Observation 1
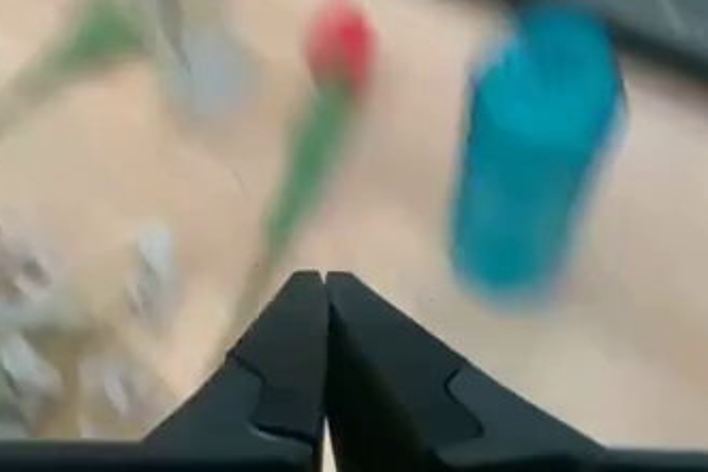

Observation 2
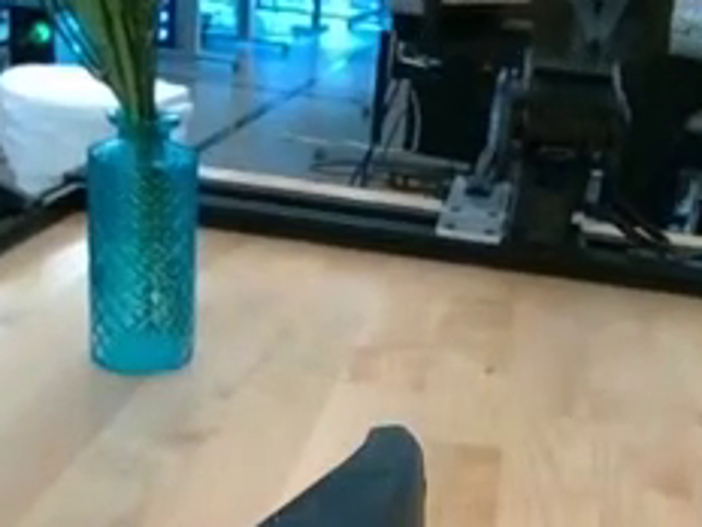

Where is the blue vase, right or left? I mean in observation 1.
Right.
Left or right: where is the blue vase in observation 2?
Left.
